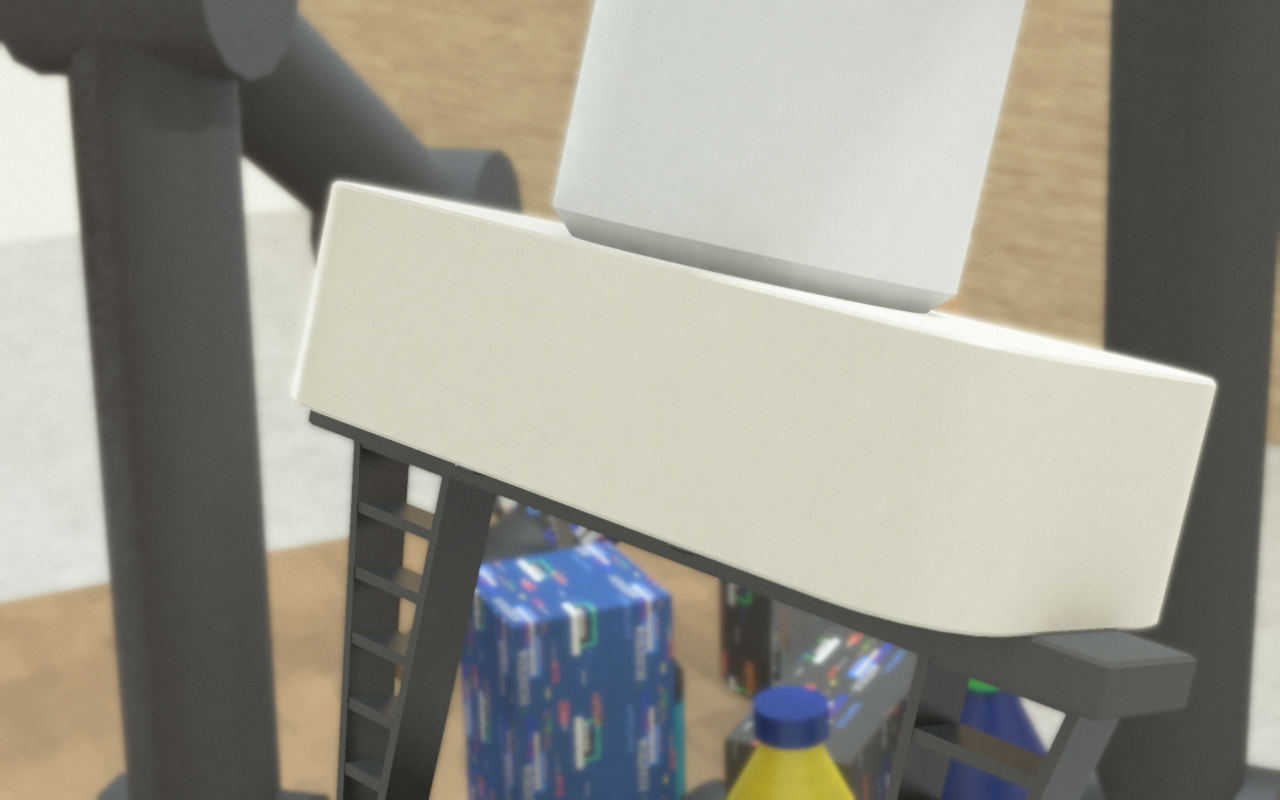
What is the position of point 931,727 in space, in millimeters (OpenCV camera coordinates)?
(32, 36, 214)

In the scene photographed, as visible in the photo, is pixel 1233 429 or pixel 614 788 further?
pixel 614 788

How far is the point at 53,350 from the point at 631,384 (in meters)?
4.17

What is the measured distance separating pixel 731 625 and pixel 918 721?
3.254ft

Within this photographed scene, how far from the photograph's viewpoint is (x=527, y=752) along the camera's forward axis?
0.84m

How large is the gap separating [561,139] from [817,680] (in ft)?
13.21

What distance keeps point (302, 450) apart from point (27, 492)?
18.76 inches

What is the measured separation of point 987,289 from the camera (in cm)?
387.5

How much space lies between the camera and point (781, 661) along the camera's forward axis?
3.466ft

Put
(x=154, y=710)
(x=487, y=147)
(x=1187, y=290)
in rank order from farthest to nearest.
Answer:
(x=487, y=147), (x=154, y=710), (x=1187, y=290)

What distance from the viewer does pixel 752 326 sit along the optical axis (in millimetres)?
199

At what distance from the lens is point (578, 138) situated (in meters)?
0.23

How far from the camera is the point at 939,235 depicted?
22.0 centimetres

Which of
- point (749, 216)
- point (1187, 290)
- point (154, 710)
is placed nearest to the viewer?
point (749, 216)

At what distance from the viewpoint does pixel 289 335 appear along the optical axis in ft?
13.97

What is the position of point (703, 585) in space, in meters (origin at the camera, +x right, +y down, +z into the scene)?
(0.044, 0.130, 1.381)

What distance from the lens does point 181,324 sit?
72.9 cm

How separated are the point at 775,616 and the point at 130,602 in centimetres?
39.9

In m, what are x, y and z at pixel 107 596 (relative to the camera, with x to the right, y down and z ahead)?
(-0.374, 0.138, 1.385)

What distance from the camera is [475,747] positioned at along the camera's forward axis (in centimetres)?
89.6

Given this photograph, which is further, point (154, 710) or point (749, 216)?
point (154, 710)

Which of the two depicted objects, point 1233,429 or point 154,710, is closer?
point 1233,429

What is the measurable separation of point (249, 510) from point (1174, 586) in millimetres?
351
